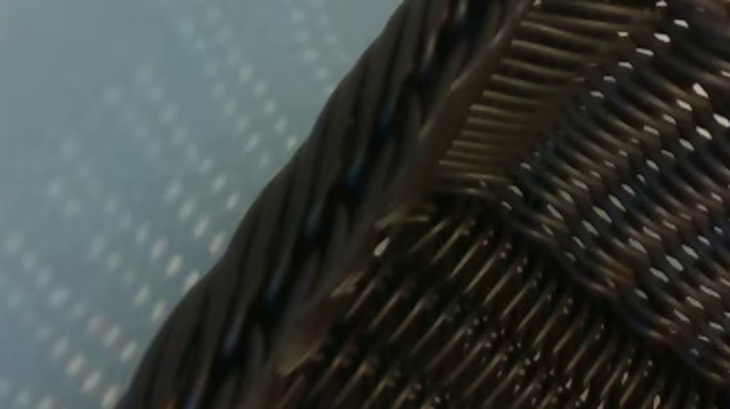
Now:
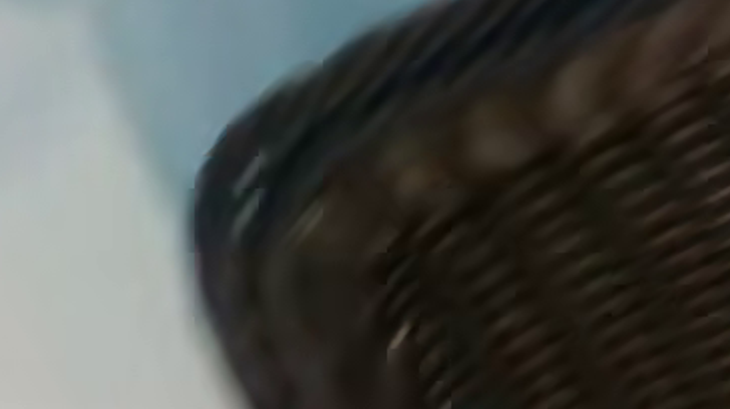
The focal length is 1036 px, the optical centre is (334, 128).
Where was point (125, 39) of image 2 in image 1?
out of view
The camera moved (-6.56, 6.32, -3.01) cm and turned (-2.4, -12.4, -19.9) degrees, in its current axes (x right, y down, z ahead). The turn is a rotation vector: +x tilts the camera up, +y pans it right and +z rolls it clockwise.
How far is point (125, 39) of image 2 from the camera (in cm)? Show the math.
In image 1: out of view, so can't triangulate
Depth by eye ≈ 16.1 cm
